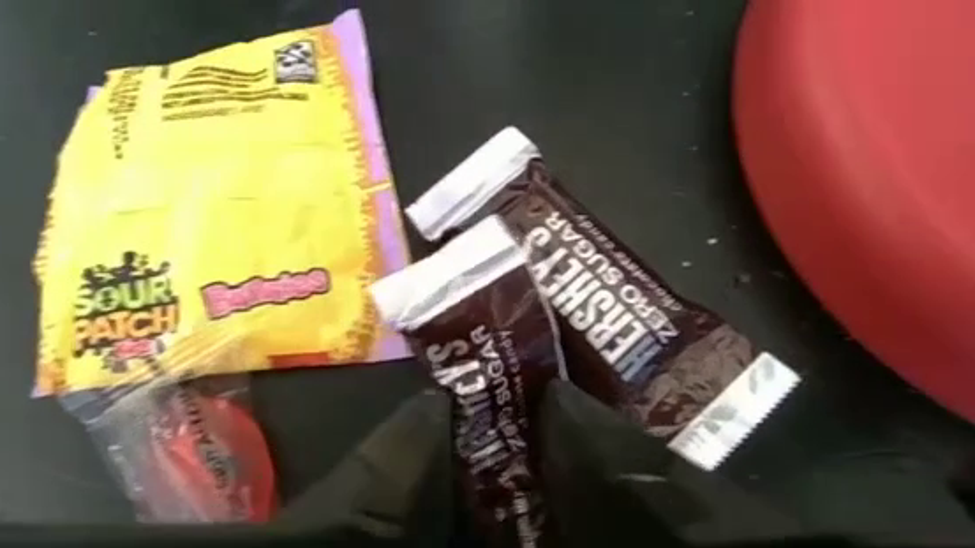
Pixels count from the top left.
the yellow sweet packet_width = 7.5 cm.
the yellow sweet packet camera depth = 11.5 cm.
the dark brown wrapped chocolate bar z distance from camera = 10.1 cm.
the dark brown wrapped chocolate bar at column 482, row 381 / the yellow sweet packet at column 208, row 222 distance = 6.4 cm.
